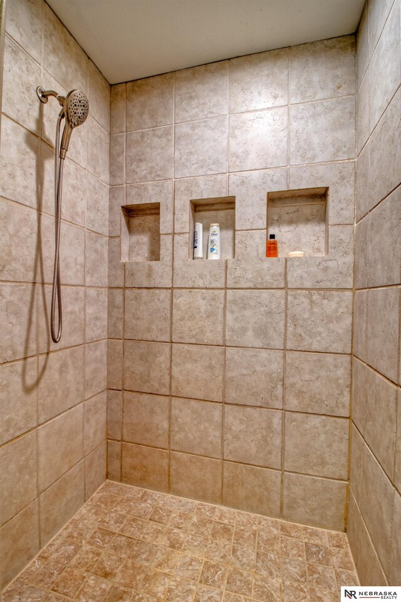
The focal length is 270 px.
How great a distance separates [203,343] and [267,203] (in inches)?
27.6

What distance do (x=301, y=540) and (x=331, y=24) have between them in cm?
205

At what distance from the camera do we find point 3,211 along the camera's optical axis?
0.86 m

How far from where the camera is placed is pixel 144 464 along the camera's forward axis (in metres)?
1.36

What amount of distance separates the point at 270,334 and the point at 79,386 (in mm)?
883

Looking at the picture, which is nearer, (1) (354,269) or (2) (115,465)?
(1) (354,269)

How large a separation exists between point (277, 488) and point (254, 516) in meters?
0.17

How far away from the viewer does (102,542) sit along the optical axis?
1.06 meters

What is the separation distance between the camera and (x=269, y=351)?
118cm

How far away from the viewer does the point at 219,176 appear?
48.8 inches

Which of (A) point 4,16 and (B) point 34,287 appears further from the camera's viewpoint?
(B) point 34,287

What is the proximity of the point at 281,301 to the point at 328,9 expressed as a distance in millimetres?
1108

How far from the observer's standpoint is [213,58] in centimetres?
123

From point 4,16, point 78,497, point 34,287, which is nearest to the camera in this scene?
point 4,16

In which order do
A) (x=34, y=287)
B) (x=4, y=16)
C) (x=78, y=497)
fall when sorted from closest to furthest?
(x=4, y=16) < (x=34, y=287) < (x=78, y=497)

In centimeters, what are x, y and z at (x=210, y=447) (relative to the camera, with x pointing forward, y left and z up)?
(126, -5, -68)

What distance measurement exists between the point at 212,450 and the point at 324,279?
0.92m

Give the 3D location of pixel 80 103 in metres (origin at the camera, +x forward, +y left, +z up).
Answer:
(0.95, 0.42, 0.70)

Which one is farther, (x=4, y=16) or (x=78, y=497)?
(x=78, y=497)

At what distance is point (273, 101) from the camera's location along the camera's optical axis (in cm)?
118

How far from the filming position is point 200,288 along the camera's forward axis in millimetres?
1265

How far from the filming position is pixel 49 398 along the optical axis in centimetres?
105

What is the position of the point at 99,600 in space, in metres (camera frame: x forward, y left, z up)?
(0.85, 0.32, -0.94)
